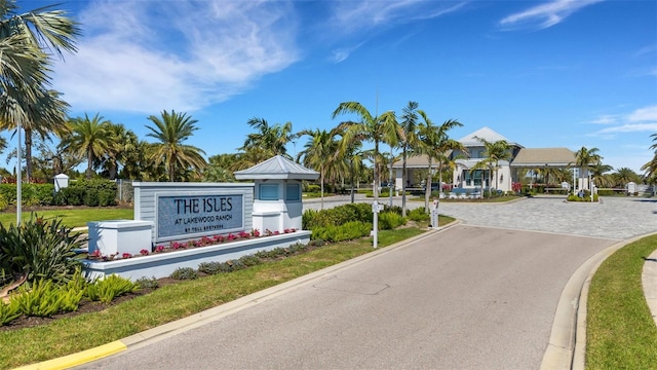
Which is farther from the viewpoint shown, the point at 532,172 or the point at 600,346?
the point at 532,172

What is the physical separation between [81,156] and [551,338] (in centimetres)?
3924

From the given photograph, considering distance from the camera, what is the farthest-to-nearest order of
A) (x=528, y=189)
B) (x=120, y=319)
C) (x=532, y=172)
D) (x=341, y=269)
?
(x=532, y=172) > (x=528, y=189) > (x=341, y=269) > (x=120, y=319)

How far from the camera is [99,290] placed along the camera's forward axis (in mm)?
7109

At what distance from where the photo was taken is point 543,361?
5324 mm

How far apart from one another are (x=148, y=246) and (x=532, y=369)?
317 inches

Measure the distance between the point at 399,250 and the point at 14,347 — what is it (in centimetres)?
1056

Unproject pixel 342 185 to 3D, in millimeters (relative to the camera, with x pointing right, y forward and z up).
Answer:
(2046, 58938, -76)

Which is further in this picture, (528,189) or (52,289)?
(528,189)

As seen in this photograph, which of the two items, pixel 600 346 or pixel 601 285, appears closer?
pixel 600 346

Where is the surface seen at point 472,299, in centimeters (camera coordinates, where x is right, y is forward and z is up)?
(287, 795, -228)

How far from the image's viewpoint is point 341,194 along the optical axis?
179ft

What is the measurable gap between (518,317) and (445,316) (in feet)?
4.29

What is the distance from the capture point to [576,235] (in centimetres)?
1689

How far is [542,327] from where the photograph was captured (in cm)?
656

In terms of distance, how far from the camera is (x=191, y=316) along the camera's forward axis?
670cm

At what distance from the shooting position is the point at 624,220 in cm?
2256

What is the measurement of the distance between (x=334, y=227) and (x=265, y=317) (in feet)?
27.0

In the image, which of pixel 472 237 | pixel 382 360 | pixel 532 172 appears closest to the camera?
pixel 382 360

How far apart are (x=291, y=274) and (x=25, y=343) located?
5.26 meters

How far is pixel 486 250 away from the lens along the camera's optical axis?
13492mm

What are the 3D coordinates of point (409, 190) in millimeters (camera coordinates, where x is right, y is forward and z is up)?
(11045, 54719, -774)

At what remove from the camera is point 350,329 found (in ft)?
20.7
